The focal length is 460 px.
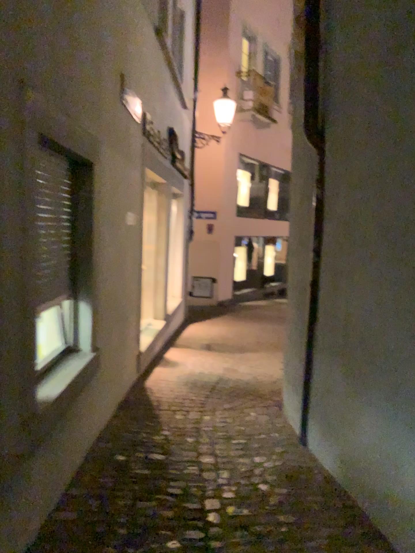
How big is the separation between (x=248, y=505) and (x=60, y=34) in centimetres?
248

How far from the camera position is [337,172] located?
2602 mm

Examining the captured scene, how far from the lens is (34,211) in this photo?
2189mm

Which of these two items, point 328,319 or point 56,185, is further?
point 328,319

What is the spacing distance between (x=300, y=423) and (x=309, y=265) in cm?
108

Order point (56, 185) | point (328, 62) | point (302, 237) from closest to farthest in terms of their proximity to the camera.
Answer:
point (56, 185)
point (328, 62)
point (302, 237)

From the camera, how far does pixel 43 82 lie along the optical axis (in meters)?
1.98

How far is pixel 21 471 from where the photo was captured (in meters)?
1.87

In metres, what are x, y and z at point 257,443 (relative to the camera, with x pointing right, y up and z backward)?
(0.35, -1.18, -3.17)

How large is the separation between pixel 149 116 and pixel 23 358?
3685 millimetres

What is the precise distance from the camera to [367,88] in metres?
2.17

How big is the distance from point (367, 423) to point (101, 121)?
2.42 meters

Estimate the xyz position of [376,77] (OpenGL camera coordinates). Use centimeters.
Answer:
(77, 87, -209)

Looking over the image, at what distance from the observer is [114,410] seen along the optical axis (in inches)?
145

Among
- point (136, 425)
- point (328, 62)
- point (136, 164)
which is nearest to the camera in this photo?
point (328, 62)

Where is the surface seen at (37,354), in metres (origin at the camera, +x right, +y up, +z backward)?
(-0.95, -0.47, -2.59)

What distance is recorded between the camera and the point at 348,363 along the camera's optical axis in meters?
2.47

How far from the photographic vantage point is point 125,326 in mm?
4195

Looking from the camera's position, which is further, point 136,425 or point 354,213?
point 136,425

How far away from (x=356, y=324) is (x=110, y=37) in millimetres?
2573

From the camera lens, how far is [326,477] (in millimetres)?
2637

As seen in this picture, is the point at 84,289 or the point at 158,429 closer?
the point at 84,289

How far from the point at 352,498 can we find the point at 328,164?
6.03ft
